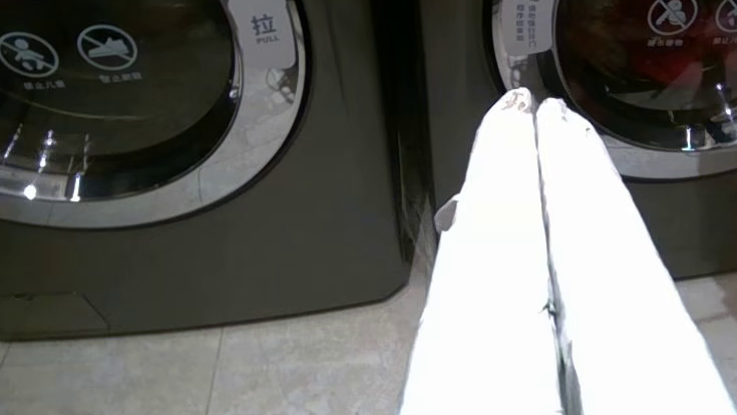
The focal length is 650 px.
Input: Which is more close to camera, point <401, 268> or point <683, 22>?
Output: point <683, 22>
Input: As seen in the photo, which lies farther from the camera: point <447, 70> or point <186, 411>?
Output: point <186, 411>
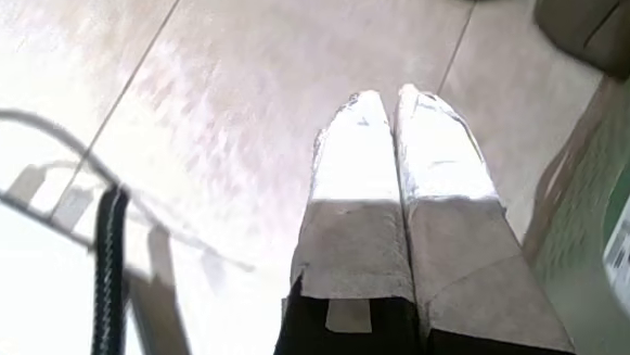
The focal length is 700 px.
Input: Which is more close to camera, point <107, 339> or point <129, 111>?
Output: point <107, 339>
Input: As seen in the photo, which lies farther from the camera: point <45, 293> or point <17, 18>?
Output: point <17, 18>
